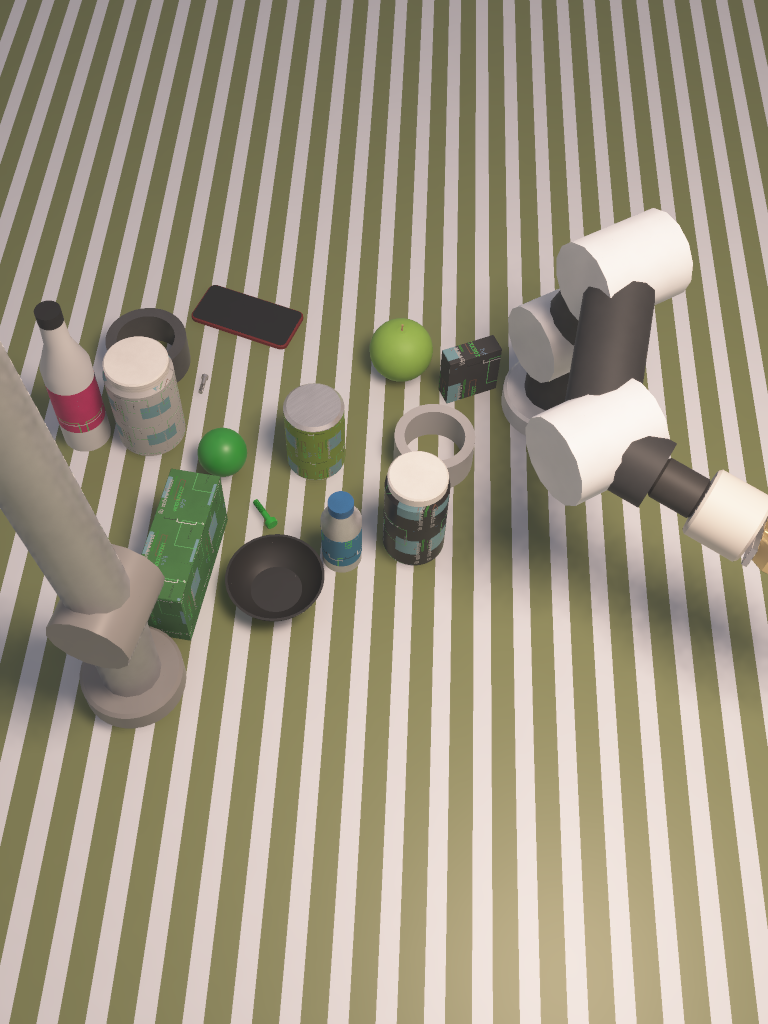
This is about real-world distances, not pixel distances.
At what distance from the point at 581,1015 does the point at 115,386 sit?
0.853 metres

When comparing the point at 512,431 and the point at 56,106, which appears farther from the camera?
the point at 56,106

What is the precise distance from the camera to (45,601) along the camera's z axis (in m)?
1.361

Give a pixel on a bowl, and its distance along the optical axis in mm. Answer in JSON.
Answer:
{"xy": [274, 577], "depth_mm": 1380}

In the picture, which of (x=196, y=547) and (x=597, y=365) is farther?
(x=196, y=547)

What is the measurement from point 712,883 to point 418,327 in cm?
75.9

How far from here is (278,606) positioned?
4.459 ft

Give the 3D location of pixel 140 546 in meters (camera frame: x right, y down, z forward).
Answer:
(-0.296, 0.042, 1.404)

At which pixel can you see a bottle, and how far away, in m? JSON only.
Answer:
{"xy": [70, 382], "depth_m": 1.364}

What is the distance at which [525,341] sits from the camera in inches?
55.07

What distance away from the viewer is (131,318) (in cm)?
153.8

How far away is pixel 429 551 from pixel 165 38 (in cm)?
109.9

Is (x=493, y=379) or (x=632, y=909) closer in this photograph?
(x=632, y=909)

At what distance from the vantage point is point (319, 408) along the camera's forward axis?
1.385m

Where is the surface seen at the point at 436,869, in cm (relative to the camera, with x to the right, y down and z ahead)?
(5.5, 37.2, 120.1)

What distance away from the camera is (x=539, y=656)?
1335 mm

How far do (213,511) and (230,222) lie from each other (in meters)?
0.562

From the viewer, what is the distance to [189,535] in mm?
1302

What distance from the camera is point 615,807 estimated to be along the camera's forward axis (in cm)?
124.0
